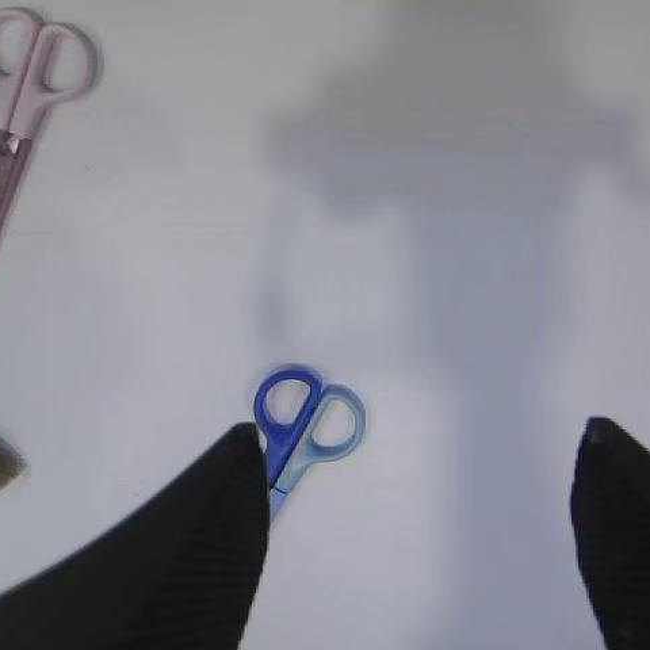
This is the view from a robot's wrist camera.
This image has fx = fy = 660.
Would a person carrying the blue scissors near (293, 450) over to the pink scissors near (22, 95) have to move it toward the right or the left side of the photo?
left
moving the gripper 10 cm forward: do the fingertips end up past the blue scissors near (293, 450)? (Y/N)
N
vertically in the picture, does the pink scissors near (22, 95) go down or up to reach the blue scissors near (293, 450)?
down
